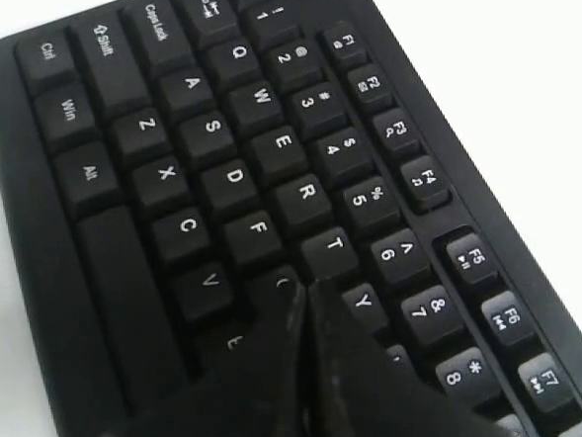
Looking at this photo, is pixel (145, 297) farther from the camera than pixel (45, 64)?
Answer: No.
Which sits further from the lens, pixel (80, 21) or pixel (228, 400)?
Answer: Pixel (80, 21).
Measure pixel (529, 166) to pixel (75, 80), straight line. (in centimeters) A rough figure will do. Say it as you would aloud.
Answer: Sixteen centimetres.
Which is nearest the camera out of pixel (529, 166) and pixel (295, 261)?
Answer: Pixel (295, 261).
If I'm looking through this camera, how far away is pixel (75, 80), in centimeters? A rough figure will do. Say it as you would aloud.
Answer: Seventeen centimetres.
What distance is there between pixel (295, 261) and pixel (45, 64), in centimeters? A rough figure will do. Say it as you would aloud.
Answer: Eleven centimetres.
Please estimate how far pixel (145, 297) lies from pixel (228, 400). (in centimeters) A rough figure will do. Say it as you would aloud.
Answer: Eight centimetres.
